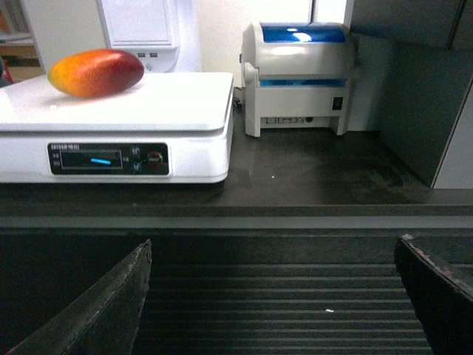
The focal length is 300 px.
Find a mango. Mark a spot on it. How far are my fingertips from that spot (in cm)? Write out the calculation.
Where the fingertips would meet: pixel (268, 252), depth ≈ 10.1 cm
Mango: pixel (97, 72), depth ≈ 37.2 cm
Ahead = object depth - fingertip depth = 37.2 - 10.1 = 27.1 cm
Right of the fingertips ≈ -18.9 cm
Down from the fingertips ≈ -16.2 cm
Distance = √(ahead² + right² + down²) = √(27.1² + (-18.9)² + (-16.2)²) = 36.8 cm
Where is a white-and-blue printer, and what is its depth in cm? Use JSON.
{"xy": [297, 78], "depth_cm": 45.9}
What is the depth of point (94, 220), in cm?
34.1
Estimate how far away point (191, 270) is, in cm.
37.3
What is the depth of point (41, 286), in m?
0.382
